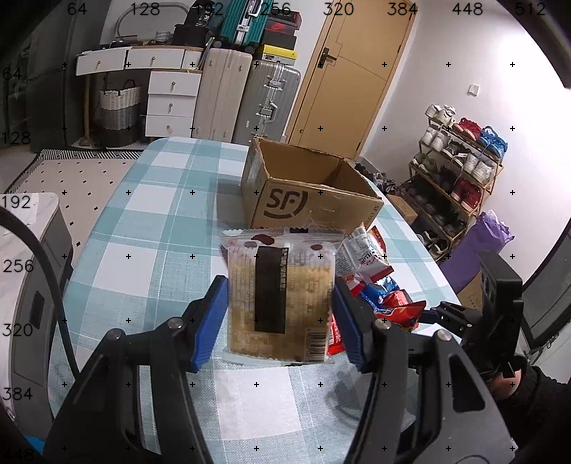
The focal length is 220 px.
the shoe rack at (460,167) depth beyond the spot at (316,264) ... 1.170 m.
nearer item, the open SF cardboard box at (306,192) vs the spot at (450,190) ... The open SF cardboard box at (306,192).
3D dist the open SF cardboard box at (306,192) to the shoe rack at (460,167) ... 1.739 m.
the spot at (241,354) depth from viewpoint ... 0.109 m.
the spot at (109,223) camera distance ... 0.313 m.
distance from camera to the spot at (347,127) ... 2.482 m.
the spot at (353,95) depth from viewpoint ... 2.195 m.
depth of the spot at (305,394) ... 0.207 m.
